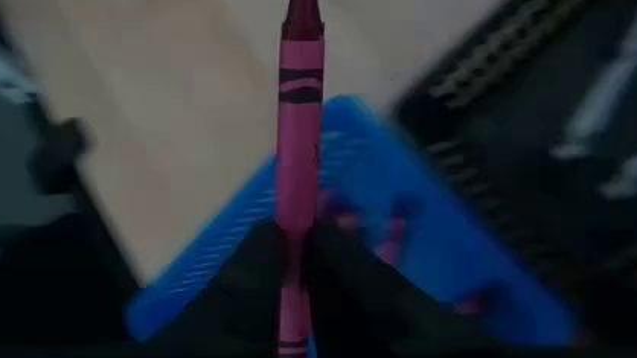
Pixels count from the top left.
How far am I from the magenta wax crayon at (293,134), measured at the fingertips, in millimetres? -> 29 millimeters.
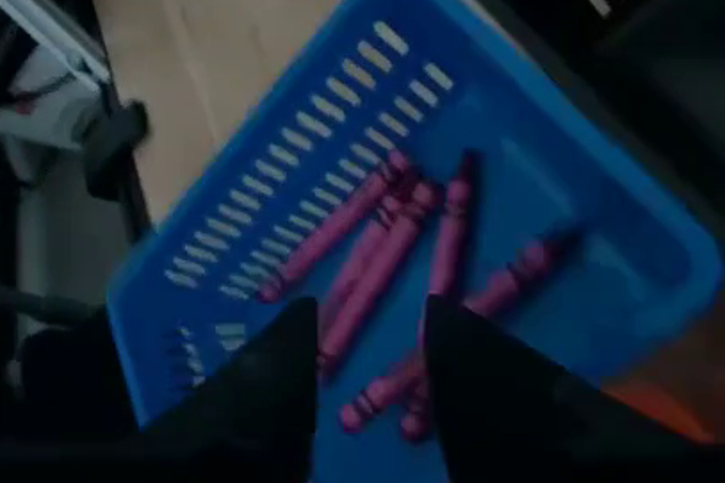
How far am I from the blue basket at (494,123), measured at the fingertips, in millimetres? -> 96 millimeters.
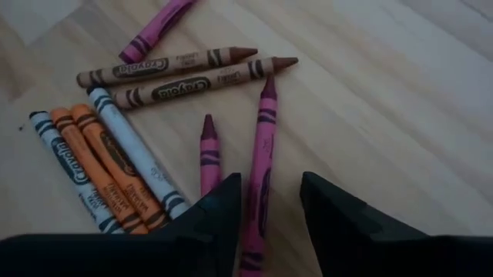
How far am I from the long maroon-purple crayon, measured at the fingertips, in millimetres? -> 9 millimeters.
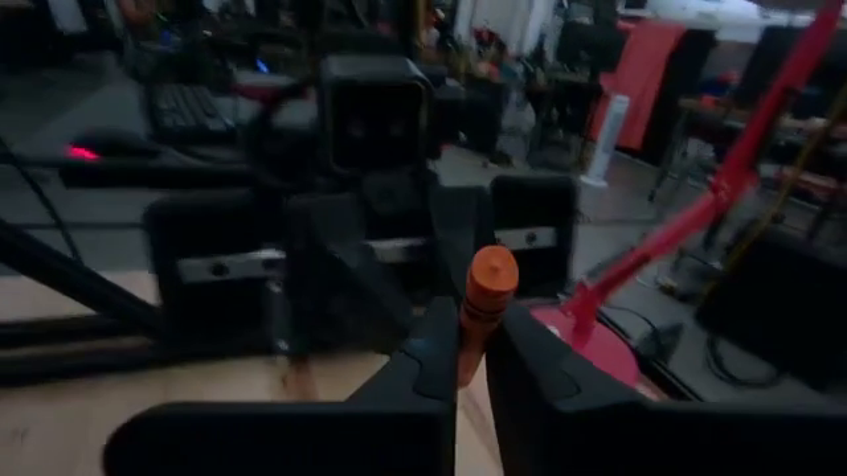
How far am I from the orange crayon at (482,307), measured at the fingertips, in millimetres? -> 25 millimeters.
